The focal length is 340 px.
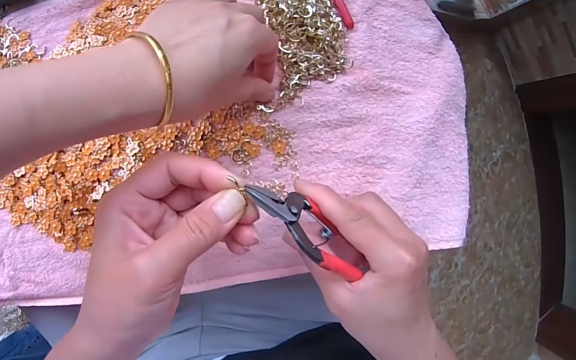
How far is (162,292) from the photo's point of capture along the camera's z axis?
0.145 meters

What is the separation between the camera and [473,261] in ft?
3.017

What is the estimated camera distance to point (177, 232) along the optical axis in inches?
5.99

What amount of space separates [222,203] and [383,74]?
0.185m

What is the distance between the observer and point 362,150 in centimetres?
26.6

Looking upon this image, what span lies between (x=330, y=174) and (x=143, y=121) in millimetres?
154

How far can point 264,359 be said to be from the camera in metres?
0.309

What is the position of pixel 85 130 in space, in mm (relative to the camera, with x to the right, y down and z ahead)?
(-83, -23, 120)

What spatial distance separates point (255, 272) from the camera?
250 mm

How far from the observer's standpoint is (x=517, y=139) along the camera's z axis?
0.927 meters

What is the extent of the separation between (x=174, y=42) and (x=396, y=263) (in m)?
0.172

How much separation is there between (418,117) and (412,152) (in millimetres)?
30

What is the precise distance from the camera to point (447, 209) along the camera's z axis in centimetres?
28.1

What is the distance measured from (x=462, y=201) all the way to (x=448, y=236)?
1.32 inches

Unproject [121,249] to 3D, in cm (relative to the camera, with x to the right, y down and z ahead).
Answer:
(-8.3, 3.4, 15.1)

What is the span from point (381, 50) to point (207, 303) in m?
0.328

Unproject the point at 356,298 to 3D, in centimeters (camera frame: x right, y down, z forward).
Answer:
(4.5, 7.2, 19.8)

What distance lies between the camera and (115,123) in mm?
132
